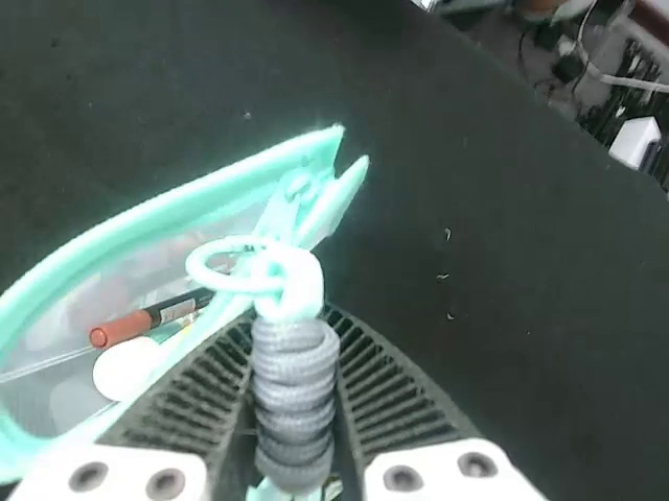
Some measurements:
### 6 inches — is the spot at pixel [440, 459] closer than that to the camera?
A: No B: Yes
B

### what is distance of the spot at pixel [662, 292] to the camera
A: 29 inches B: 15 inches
B

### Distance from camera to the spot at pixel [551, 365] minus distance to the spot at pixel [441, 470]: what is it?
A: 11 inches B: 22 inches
A

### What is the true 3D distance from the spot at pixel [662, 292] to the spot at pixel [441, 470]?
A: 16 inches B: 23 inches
A

